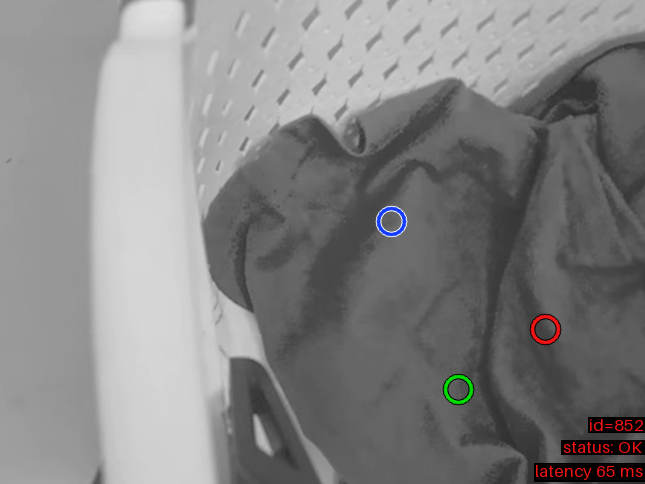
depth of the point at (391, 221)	20.2 cm
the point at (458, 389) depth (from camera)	19.6 cm
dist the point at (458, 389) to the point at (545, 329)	3.2 cm
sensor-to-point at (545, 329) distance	19.8 cm
